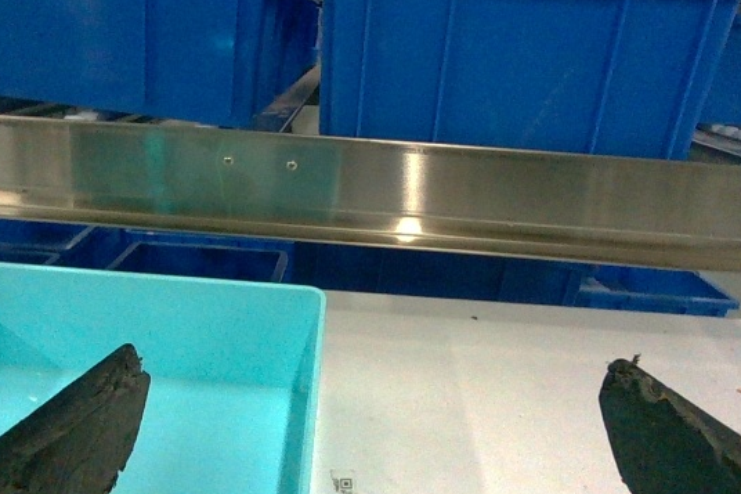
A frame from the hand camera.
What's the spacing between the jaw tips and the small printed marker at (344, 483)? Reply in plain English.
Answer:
About 319 millimeters from the small printed marker at (344, 483).
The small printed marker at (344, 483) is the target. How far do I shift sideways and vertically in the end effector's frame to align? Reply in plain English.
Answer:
To line the gripper up with the small printed marker at (344, 483) in its own frame, it should move 3 millimeters right and 270 millimeters down.
